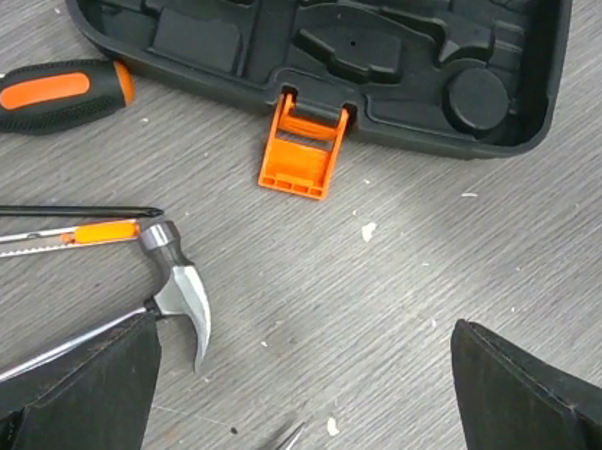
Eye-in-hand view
To retreat from the thin black shaft, should a gripper at the image's centre head right or left in the picture?
Answer: right
If the goal is to get the thin black shaft farther from the photo's vertical midline, should I tap its right or left side?
Answer: right
Suppose I mirror this picture across its horizontal axis. Would the case @ x=413, y=29 then appear on the left or right?
Answer: right
